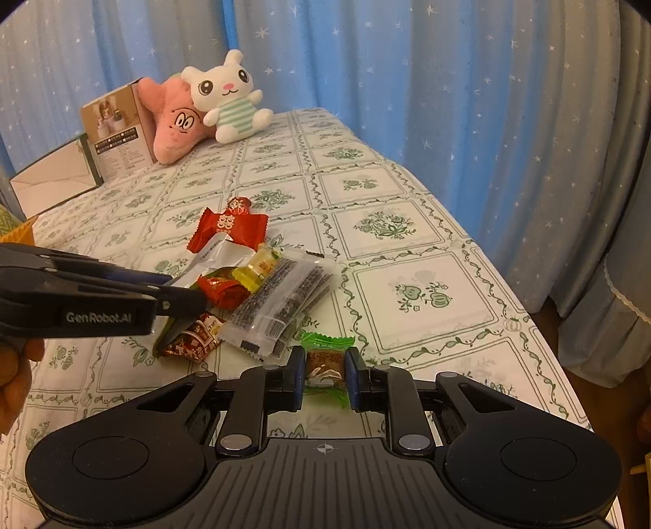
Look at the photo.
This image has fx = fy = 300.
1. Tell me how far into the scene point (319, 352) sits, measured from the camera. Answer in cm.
12.6
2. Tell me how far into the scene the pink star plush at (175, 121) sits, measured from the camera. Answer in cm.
44.8
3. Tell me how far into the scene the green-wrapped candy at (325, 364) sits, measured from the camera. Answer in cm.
12.4
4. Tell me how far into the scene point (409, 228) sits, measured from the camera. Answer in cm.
24.8
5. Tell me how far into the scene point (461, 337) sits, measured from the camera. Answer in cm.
16.5
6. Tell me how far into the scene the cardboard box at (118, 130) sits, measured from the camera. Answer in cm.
42.4
